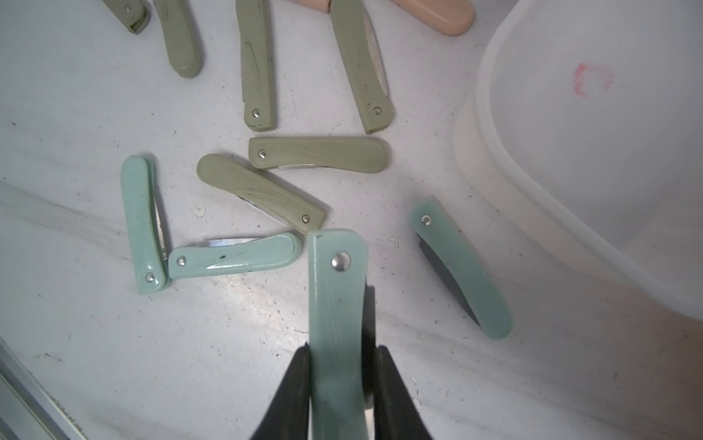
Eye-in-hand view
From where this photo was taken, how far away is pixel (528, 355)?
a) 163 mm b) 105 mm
a) 163 mm
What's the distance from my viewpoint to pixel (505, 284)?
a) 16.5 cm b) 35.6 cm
a) 16.5 cm
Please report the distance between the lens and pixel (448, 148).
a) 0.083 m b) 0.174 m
b) 0.174 m
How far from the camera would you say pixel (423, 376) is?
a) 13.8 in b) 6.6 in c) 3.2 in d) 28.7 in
b) 6.6 in
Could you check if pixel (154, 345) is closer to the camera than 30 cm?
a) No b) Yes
b) Yes
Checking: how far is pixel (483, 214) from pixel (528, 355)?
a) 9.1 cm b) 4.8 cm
a) 9.1 cm
